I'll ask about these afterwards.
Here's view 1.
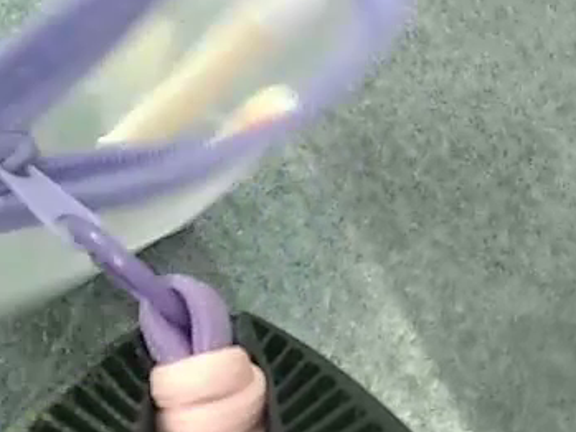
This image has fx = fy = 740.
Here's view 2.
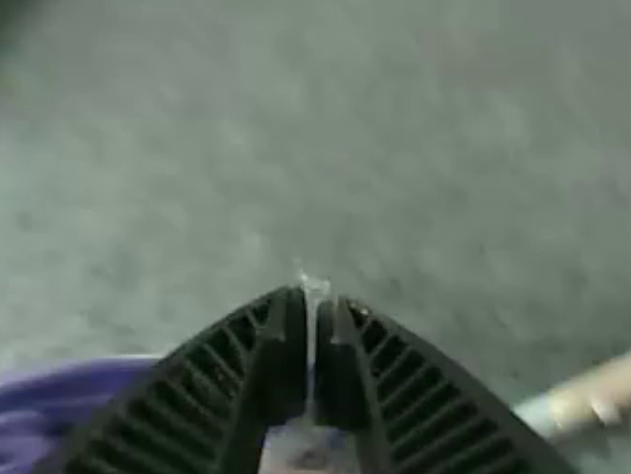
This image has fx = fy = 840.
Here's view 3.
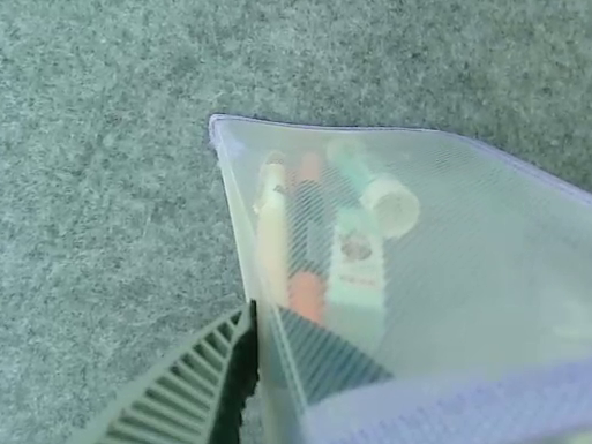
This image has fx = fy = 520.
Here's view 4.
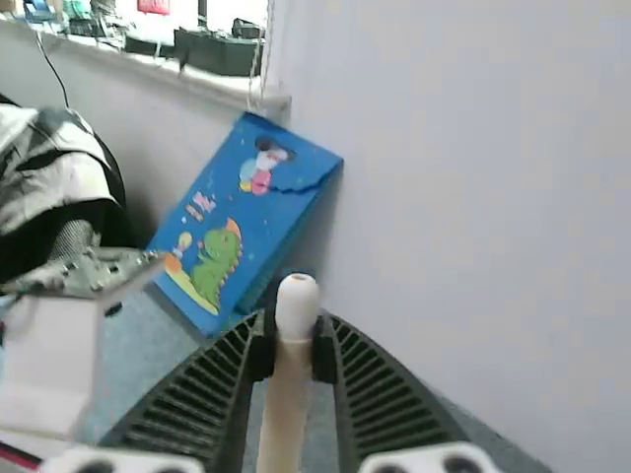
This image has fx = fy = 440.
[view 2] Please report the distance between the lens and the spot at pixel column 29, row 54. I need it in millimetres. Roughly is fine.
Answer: 509 mm.
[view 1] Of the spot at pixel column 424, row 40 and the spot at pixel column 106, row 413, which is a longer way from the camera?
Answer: The spot at pixel column 424, row 40.
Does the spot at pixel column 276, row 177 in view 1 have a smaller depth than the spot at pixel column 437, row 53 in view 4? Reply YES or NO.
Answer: YES.
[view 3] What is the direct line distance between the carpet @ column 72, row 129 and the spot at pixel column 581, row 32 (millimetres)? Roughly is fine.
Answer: 275 mm.
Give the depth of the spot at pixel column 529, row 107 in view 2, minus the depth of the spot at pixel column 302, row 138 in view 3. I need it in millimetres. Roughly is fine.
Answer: 82 mm.
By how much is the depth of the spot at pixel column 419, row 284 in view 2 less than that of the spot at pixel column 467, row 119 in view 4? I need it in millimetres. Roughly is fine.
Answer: 116 mm.
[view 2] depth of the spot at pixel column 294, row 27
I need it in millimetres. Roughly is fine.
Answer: 425 mm.
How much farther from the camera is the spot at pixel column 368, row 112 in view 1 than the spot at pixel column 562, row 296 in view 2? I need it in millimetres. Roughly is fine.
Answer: 78 mm.
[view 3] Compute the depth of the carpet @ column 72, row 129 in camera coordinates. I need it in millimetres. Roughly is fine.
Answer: 243 mm.
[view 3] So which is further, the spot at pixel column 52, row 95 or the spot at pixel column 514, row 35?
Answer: The spot at pixel column 514, row 35.
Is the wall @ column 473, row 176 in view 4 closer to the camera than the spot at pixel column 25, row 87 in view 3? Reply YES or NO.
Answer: NO.
